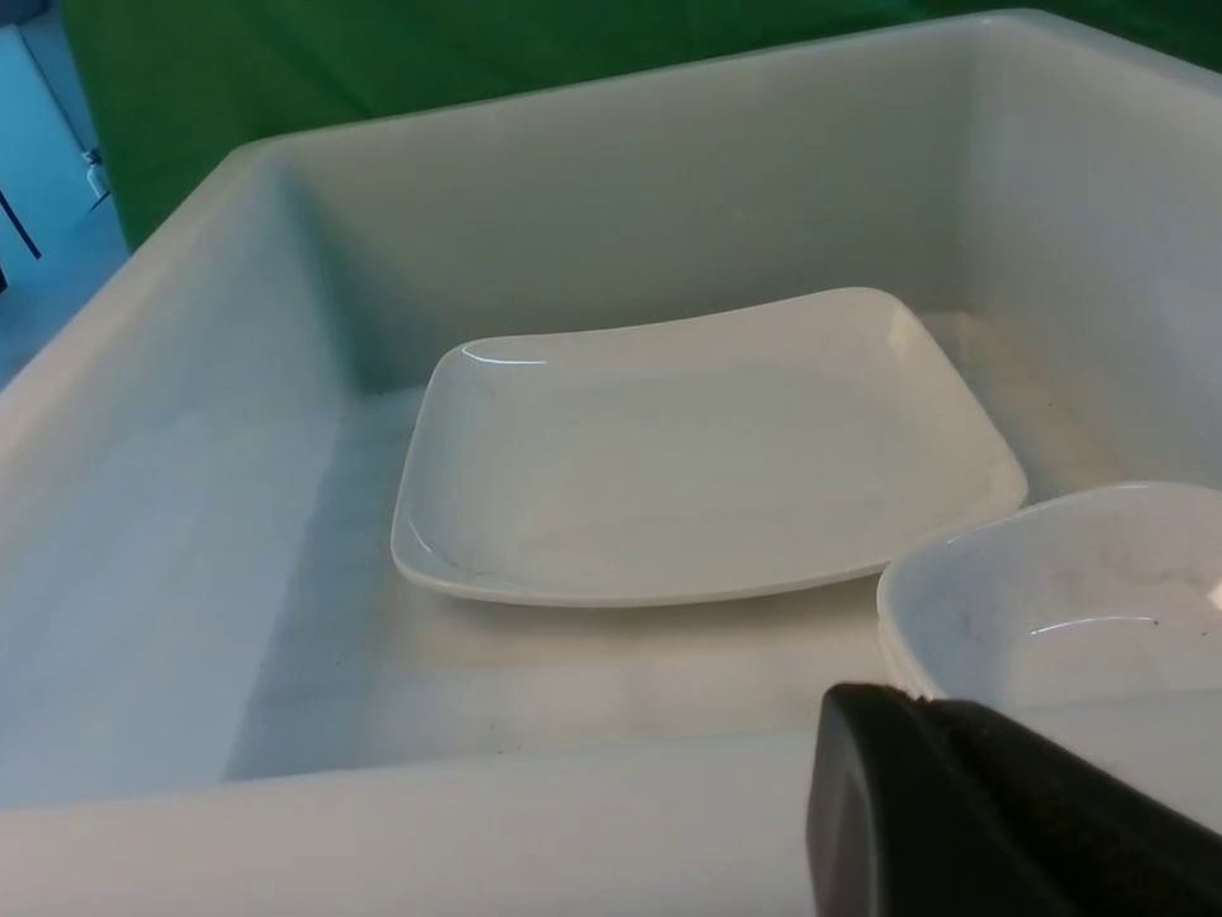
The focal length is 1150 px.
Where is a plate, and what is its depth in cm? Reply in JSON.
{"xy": [717, 456], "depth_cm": 47.4}
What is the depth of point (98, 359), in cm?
35.0
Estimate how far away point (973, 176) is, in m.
0.53
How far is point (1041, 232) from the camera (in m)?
0.47
